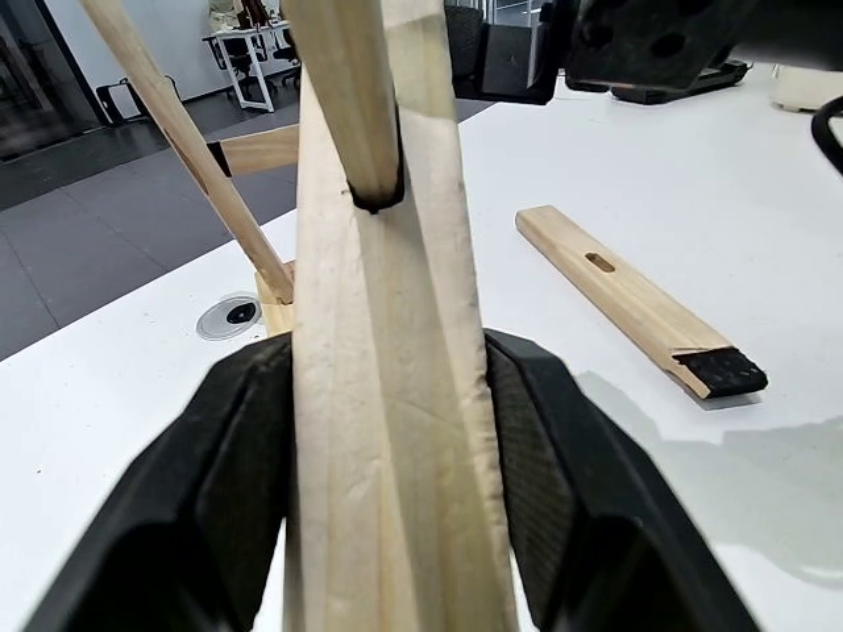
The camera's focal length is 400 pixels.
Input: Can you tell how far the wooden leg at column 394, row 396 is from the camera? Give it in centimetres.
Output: 7.7 cm
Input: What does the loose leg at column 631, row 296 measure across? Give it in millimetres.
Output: 44 mm
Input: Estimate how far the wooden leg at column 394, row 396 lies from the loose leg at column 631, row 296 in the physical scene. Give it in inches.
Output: 10.8 in
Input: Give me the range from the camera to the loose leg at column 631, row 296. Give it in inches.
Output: 11.6 in
